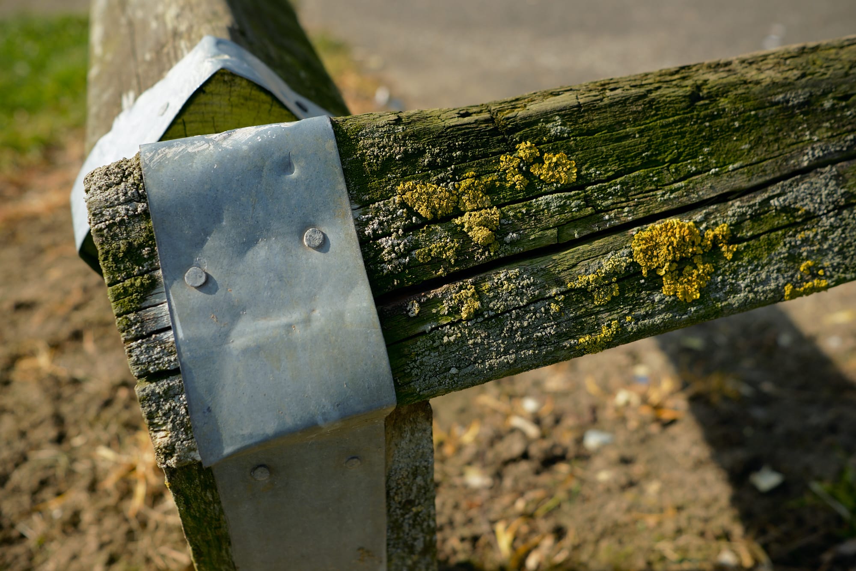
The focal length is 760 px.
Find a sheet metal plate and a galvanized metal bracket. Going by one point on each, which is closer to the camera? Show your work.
Sheet metal plate: at (266, 287), depth ≈ 19.9 cm
Galvanized metal bracket: at (166, 111), depth ≈ 25.7 cm
Depths: 19.9 < 25.7
Closer: sheet metal plate
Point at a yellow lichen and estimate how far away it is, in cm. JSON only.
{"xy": [677, 250], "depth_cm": 23.3}
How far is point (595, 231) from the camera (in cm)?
23.5
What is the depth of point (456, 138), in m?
0.231
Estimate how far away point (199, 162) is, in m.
0.204
